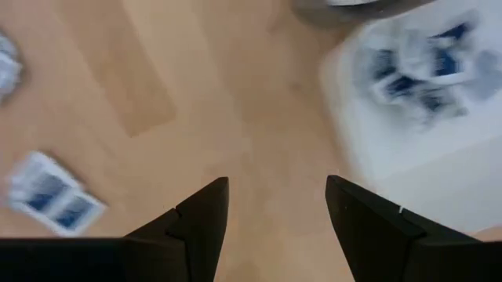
Would nudging the camera rightward bring the blue-printed sachet at (54,201) closer to the middle of the view?
Answer:
no
From the camera's view, is it false that the blue-printed sachet at (54,201) is to the left of the gripper?
Answer:
no
With the camera held level facing south, which way from centre lies the white bin at (415,70), west or east?
Answer:
west
